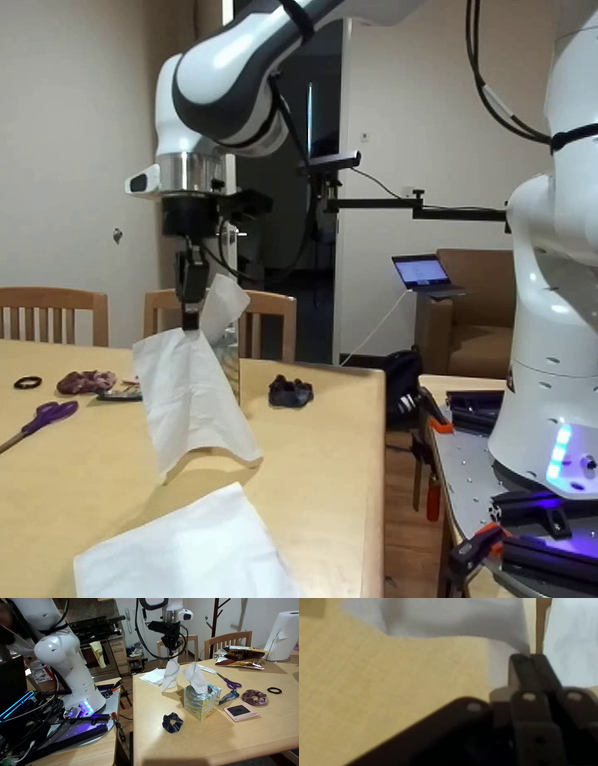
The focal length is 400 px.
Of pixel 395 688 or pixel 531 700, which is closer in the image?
pixel 531 700

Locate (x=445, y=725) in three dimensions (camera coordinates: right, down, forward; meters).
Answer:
(-0.001, 0.012, 0.112)

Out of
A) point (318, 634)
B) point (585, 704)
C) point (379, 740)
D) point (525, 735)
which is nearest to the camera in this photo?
point (525, 735)

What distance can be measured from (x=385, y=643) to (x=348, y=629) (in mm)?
38

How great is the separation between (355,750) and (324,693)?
8.0cm

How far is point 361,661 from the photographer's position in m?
0.395

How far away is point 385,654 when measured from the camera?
0.396m

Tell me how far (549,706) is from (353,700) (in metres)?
0.320

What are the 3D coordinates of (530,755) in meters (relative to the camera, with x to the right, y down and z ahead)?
(0.019, 0.017, 0.093)

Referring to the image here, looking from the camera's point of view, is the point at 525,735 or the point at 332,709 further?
the point at 332,709

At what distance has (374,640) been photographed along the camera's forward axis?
38.7 cm

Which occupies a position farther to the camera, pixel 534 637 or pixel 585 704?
pixel 534 637

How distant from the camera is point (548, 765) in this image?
0.295 feet

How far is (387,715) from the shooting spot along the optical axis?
16.98 inches

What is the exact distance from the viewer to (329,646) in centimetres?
38.2

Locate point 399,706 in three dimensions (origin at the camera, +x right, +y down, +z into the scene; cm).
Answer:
(-5.2, 2.6, 42.8)

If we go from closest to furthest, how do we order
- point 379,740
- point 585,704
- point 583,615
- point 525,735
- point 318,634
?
1. point 525,735
2. point 585,704
3. point 318,634
4. point 583,615
5. point 379,740

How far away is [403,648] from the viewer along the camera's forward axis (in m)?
0.396

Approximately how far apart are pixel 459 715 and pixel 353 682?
12.02 inches

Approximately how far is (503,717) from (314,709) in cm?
32.7

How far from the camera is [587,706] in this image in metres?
0.123

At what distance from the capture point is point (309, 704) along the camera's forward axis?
0.410 metres

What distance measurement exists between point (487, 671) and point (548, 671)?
0.901 ft
